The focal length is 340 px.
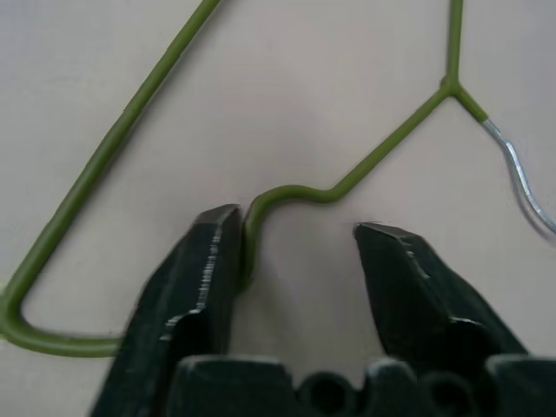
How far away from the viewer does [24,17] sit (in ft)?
0.328

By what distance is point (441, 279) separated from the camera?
6.7 centimetres

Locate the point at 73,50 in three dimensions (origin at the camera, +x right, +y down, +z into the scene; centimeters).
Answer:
(-6.0, -4.6, 10.1)

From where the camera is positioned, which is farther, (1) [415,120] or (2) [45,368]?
(1) [415,120]

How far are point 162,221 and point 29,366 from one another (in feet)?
0.152

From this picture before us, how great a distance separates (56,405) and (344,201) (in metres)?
0.095

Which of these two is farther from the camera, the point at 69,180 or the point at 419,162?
the point at 419,162

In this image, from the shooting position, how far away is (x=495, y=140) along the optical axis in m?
0.138

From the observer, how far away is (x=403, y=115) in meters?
0.127

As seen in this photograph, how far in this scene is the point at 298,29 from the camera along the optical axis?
0.406 ft

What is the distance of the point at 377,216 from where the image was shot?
115 mm

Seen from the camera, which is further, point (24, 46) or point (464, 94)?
point (464, 94)

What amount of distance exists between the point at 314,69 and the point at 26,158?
9.4 centimetres

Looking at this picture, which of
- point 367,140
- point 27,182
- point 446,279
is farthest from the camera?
point 367,140

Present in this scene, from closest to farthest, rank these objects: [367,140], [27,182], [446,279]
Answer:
[446,279], [27,182], [367,140]

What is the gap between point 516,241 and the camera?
0.130m

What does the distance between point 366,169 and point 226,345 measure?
0.239 ft

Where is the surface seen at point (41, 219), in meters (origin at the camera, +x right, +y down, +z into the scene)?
(-0.062, 0.003, 0.089)

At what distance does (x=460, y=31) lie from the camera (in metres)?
0.143

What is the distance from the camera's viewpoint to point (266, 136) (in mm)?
111

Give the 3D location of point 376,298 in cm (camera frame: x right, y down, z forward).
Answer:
(2.6, 2.3, 8.8)

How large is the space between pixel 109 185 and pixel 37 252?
0.080 ft
